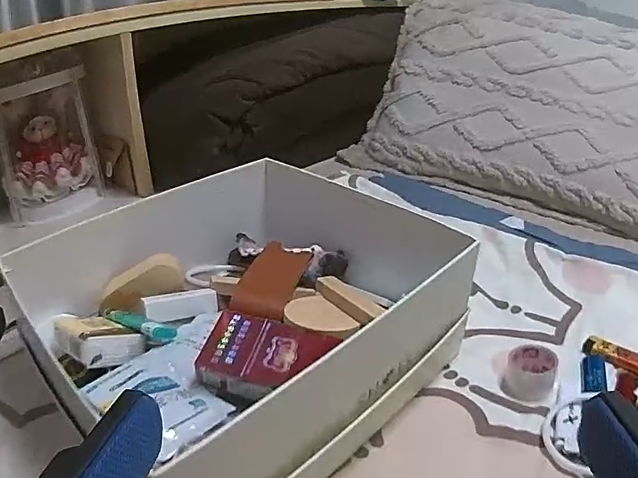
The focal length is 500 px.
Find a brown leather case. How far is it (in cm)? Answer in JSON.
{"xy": [273, 283], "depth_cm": 41.7}
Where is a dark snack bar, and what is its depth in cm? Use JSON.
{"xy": [628, 355], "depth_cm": 40.3}
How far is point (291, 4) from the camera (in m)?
0.76
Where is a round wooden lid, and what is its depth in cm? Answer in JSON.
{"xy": [321, 319], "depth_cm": 38.3}
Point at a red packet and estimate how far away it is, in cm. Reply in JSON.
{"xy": [265, 347], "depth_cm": 31.5}
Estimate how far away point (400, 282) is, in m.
0.46
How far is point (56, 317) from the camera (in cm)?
36.4
